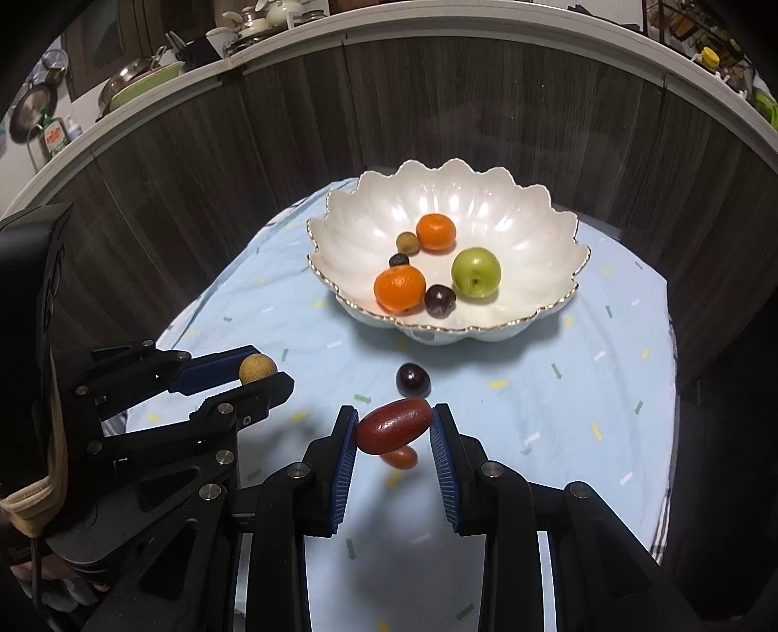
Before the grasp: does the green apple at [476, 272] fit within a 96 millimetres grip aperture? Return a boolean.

true

